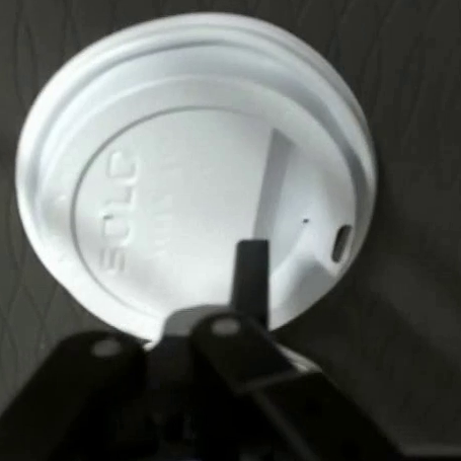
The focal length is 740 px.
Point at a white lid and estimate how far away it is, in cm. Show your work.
Location: (197, 150)
Endpoints: (19, 197), (371, 153)
Apparent span = √((371 − 19)² + (197 − 153)²) = 355 px
Actual span ≈ 8.9 cm
Depth = focal length × actual span ÷ apparent span = 740 × 8.9 ÷ 355 = 18.6 cm
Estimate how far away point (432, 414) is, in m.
0.246
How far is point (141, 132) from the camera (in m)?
0.173
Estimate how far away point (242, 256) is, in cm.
15.3
